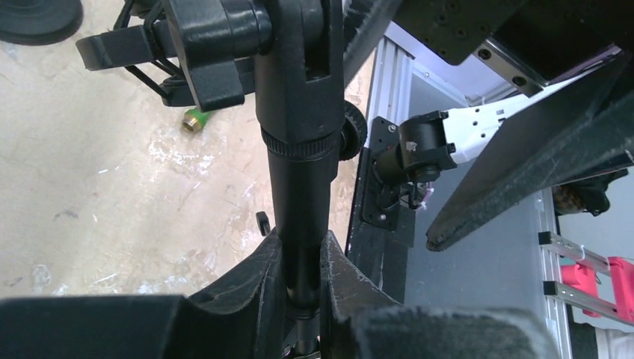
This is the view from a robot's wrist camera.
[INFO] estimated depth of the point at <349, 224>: 50 cm.
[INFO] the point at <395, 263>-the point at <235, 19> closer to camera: The point at <235, 19>.
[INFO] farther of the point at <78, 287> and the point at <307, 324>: The point at <78, 287>.
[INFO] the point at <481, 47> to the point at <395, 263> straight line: 42 cm.
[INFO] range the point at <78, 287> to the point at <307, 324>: 30 cm.
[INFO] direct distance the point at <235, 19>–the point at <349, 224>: 45 cm.
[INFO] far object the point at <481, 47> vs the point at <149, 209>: The point at <149, 209>.
